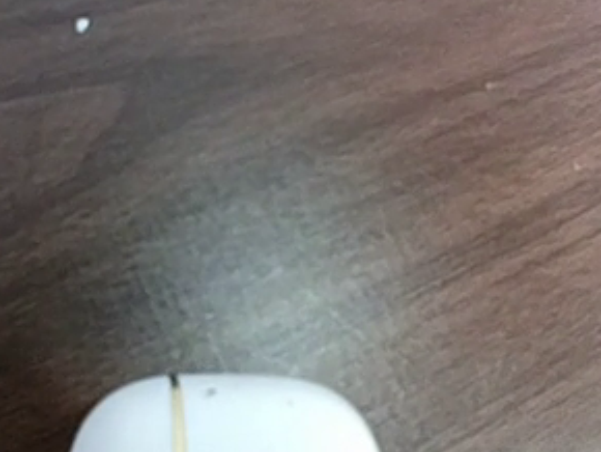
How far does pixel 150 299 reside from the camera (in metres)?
0.130

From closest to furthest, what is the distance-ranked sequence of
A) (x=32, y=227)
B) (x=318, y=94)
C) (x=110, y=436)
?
1. (x=110, y=436)
2. (x=32, y=227)
3. (x=318, y=94)

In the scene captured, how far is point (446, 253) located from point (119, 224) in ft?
0.223

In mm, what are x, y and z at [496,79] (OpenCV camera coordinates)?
(47, -34, 160)

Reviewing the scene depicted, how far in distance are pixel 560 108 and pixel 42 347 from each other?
130 millimetres

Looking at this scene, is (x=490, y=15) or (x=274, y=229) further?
(x=490, y=15)

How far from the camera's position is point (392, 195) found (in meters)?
0.147

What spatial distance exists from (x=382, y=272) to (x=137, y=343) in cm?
5.1

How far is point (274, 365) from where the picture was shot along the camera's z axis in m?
0.133

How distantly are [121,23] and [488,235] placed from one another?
92mm

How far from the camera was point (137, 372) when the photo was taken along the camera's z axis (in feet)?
0.415

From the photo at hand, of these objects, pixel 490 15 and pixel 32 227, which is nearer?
pixel 32 227

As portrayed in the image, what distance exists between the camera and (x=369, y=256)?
142mm

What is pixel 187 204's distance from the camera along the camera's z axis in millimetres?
136

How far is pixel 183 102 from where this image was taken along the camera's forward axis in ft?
0.462

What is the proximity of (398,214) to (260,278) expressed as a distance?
33mm

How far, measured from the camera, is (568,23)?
0.559ft

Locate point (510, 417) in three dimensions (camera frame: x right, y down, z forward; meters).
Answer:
(0.045, 0.041, 0.141)

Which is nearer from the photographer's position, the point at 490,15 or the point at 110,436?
the point at 110,436

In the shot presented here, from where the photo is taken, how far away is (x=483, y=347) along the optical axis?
0.144 meters

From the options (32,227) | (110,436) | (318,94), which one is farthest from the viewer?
(318,94)

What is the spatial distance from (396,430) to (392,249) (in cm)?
3.7

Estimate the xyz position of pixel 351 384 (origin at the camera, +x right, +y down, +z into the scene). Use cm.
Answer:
(1.0, 3.1, 13.5)
